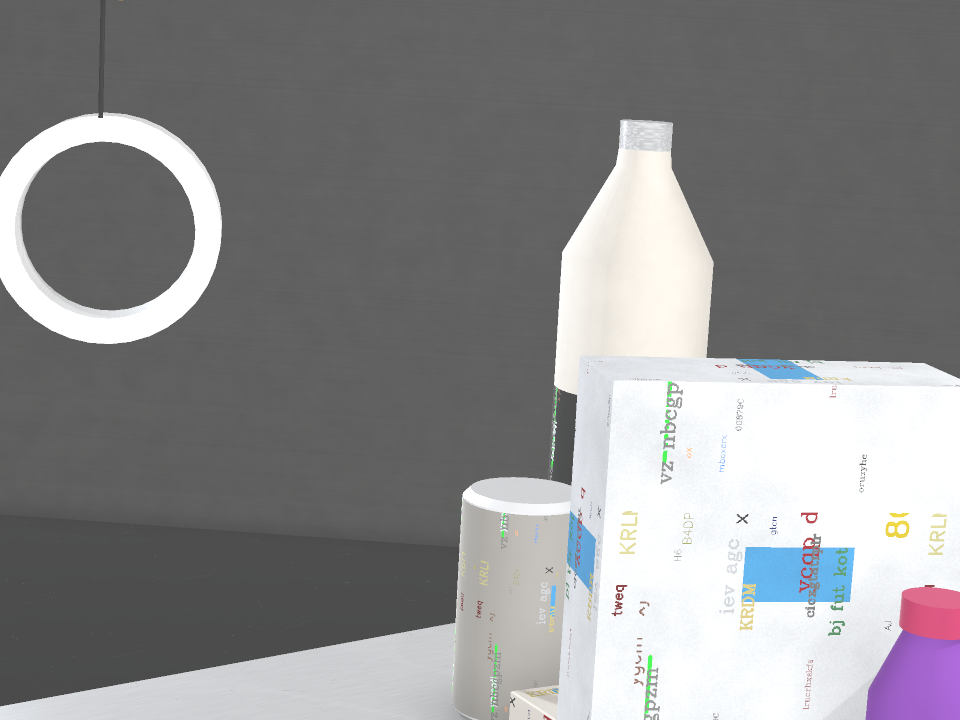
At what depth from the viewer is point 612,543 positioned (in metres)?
0.815

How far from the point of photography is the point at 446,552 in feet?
13.275

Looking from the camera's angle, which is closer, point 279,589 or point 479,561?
point 479,561

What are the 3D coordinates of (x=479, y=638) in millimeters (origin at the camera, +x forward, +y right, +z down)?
(1003, 0, 144)

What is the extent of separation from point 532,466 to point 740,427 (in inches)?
127.59

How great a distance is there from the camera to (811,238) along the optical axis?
3931 mm

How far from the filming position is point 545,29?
12.795 feet

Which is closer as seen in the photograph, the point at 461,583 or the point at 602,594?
the point at 602,594

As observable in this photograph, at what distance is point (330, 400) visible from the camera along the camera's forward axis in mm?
4059

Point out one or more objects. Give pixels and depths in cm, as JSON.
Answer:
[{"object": "can", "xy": [509, 592], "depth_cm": 99.2}]

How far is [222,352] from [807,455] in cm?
330.5

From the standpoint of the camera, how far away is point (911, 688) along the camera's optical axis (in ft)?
2.563

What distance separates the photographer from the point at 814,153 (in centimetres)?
390.2

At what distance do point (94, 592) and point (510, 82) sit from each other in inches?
51.17

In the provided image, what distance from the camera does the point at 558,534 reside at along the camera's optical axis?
0.991 metres

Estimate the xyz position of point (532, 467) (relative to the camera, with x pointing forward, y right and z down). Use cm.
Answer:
(405.1, 11.0, 22.4)

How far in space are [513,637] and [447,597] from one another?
2.753 m
